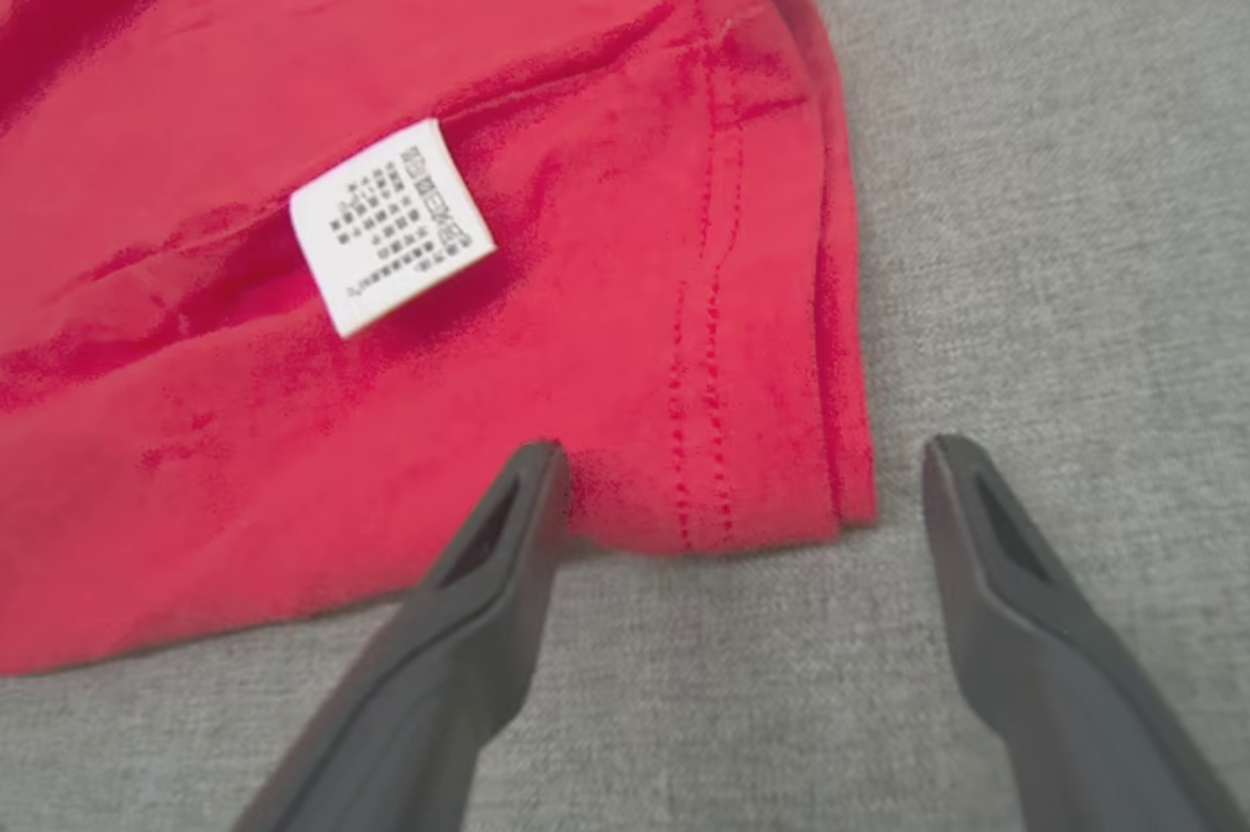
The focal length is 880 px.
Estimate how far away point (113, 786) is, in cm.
13.1
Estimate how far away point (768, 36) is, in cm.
13.5
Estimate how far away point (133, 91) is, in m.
0.22
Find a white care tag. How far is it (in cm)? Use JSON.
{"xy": [391, 225], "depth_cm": 12.5}
